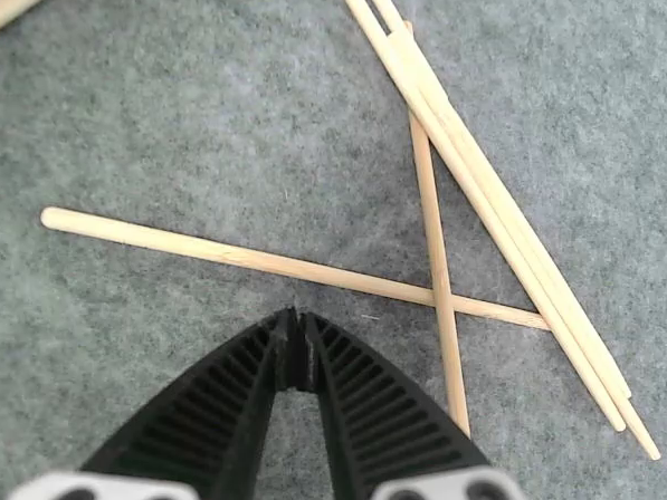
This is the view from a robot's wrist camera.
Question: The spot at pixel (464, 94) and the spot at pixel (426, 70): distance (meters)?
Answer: 0.024 m.

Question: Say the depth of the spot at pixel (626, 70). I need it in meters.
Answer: 0.238 m.

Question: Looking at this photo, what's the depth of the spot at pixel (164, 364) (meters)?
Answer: 0.139 m.

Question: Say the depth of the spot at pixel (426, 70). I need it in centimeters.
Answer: 18.0 cm.

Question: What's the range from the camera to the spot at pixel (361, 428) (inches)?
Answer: 3.6 in.

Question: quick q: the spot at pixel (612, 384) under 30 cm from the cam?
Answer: Yes.

